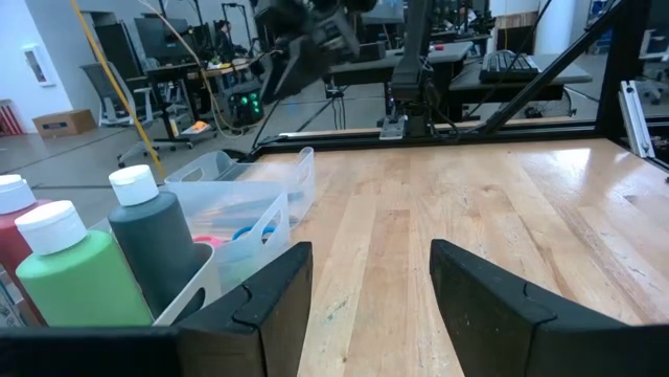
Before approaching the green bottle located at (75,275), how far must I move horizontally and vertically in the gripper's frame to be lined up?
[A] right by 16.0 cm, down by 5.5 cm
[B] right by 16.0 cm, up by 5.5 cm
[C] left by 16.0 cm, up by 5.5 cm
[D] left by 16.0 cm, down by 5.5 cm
D
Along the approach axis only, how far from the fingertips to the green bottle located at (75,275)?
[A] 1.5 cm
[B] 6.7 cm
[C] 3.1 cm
B
